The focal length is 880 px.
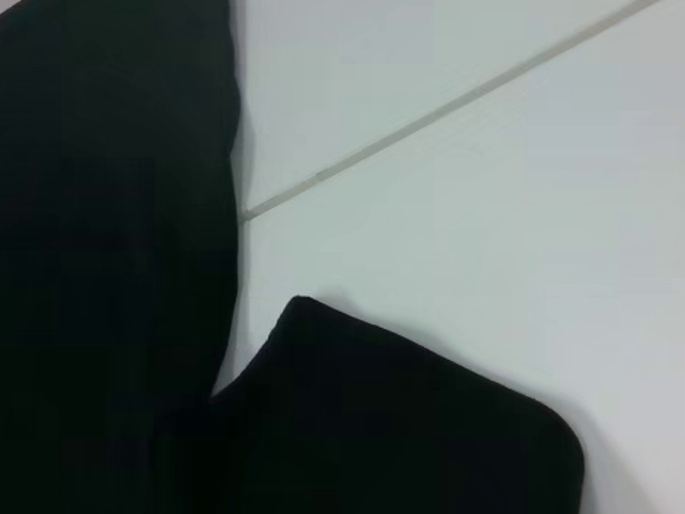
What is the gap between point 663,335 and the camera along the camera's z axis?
0.24m

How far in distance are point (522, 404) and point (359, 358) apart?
0.198 ft

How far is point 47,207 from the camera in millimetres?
445

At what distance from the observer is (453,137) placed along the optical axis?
322 mm

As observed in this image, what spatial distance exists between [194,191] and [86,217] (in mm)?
66

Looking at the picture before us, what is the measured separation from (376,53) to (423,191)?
9.2 centimetres

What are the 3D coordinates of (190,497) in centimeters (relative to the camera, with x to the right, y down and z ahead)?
(-4.9, 7.7, 28.8)

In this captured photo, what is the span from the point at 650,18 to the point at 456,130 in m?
0.08

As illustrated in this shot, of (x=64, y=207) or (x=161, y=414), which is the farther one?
(x=64, y=207)

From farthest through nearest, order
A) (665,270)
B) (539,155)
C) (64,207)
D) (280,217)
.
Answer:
(64,207) > (280,217) > (539,155) > (665,270)

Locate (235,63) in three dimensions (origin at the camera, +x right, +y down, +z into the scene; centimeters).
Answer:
(-5.3, -9.6, 43.5)

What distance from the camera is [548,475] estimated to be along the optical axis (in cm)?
23.5

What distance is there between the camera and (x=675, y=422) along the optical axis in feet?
0.73

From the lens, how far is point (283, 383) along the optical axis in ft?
0.98

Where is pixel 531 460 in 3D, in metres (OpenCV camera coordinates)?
(0.051, 0.055, 0.239)

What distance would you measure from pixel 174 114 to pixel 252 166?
7.6 cm

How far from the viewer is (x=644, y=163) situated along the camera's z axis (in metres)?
0.27

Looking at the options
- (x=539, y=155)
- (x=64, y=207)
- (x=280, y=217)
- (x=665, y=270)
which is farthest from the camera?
(x=64, y=207)

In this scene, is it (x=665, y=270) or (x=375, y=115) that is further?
(x=375, y=115)

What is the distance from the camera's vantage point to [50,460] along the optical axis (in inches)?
13.23

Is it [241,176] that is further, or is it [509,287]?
[241,176]

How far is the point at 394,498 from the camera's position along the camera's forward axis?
0.25 metres

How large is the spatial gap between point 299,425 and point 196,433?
4.0cm
